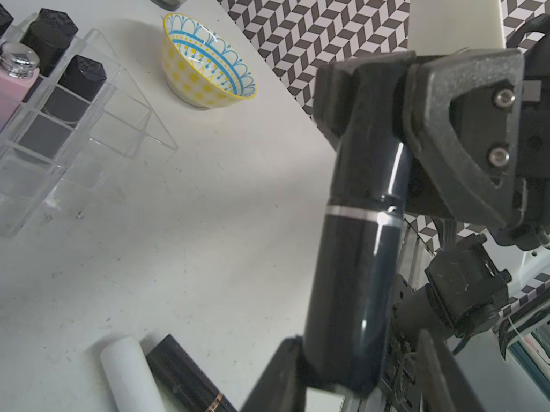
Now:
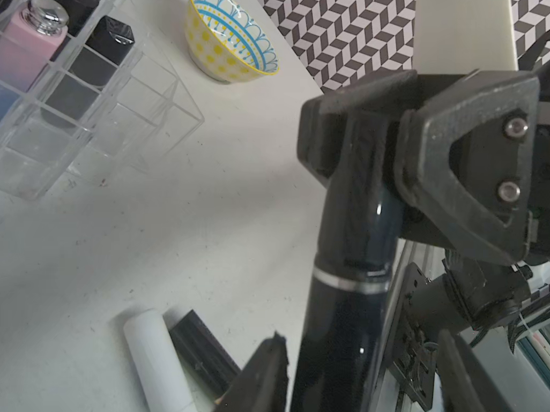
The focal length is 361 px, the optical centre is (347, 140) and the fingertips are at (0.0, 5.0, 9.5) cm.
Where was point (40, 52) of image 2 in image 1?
[12, 95]
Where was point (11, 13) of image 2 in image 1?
out of view
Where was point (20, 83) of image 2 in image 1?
out of view
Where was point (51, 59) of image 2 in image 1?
[23, 101]
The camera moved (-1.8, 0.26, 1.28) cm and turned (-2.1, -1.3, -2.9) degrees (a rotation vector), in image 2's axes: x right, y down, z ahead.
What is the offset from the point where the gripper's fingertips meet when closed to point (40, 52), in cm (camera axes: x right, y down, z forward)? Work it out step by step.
In image 1: (12, 95)
Lens distortion: small, but non-square pixels can throw off triangulation
Depth by eye ≈ 18.5 cm
Right of the camera ≈ -15.9 cm
Down from the camera ≈ -4.2 cm
From the fingertips = (right, down, depth) - fingertips = (-15.9, -4.2, 18.5) - (0.0, 5.0, 9.5) = (-15.9, -9.2, 9.0) cm
Is that point where the fingertips would close? no
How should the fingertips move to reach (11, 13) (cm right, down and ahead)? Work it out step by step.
In image 1: out of view, so can't triangulate
Depth by eye ≈ 17.5 cm
Right of the camera ≈ -16.4 cm
Down from the camera ≈ -5.8 cm
From the fingertips = (right, down, depth) - fingertips = (-16.4, -5.8, 17.5) - (0.0, 5.0, 9.5) = (-16.4, -10.8, 8.0) cm
Is that point where the fingertips would close? no
